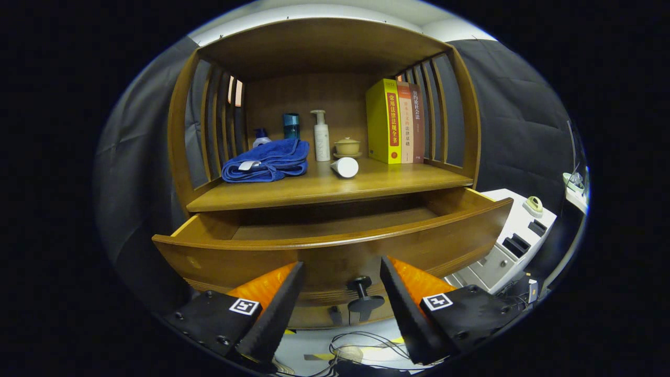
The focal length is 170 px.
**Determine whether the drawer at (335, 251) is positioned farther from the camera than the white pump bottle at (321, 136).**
no

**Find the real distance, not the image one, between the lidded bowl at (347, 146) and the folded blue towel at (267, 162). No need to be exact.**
Roughly 0.26 metres in a straight line.

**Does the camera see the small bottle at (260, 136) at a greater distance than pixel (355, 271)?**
yes

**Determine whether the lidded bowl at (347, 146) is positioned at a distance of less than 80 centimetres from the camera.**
yes

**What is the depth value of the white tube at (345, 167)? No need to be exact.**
Around 0.30 metres.

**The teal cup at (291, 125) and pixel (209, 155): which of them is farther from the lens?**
The teal cup at (291, 125) is the farther one.

